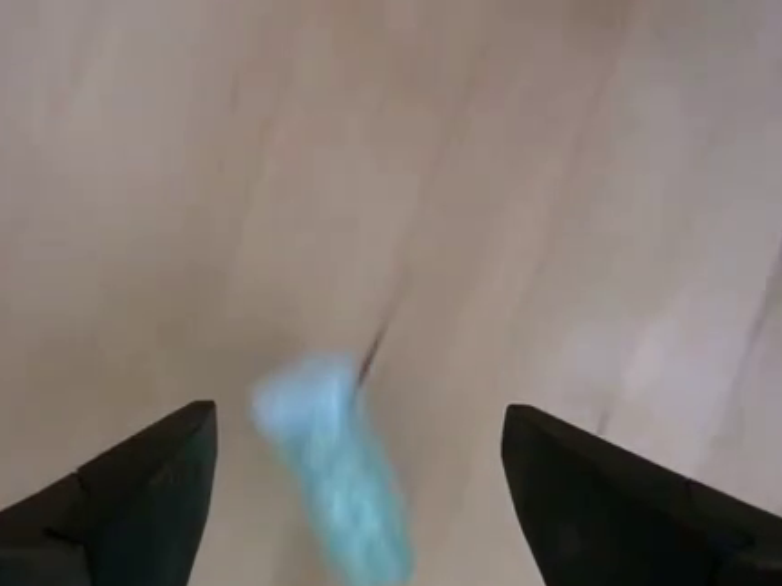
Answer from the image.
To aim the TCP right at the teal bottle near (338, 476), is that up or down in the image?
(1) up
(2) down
2
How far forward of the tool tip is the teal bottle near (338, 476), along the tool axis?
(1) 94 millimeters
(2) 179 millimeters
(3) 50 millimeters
3
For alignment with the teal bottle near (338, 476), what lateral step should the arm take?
Left by 1 millimeter.
